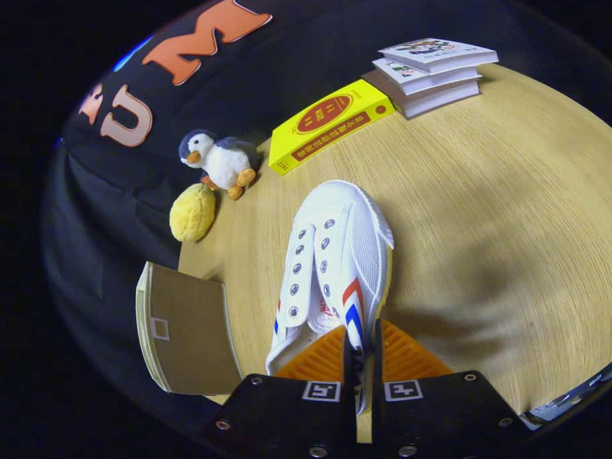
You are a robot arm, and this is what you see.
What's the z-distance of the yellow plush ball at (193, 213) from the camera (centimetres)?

54.0 centimetres

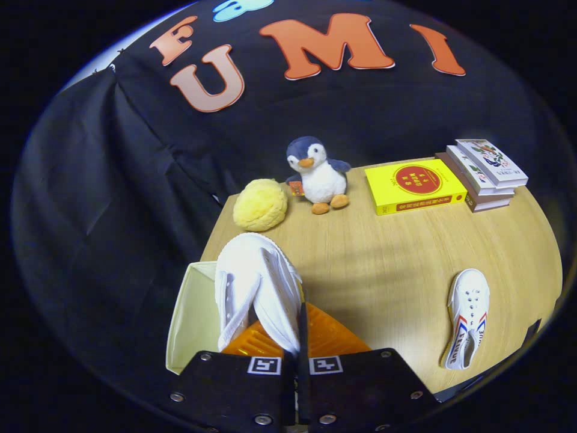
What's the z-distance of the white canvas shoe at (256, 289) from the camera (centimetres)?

11.8 centimetres

